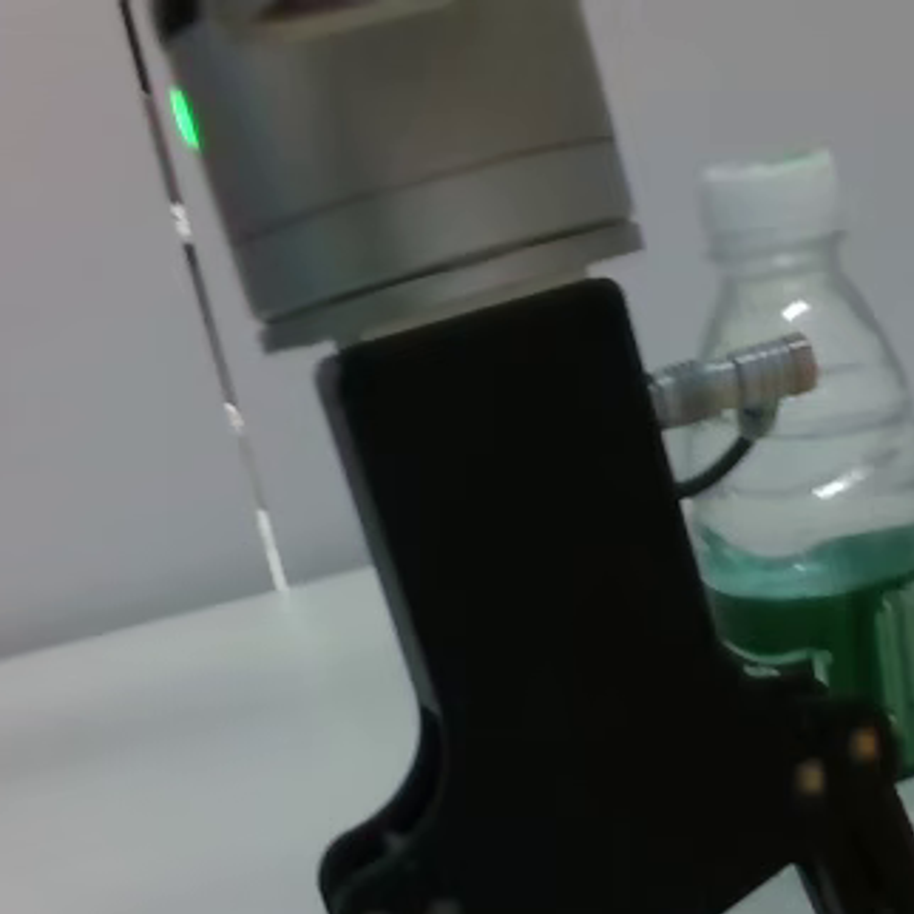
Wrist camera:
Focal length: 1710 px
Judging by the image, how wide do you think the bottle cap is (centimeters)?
1.8
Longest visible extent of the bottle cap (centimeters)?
3.1
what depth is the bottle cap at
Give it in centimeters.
38.0
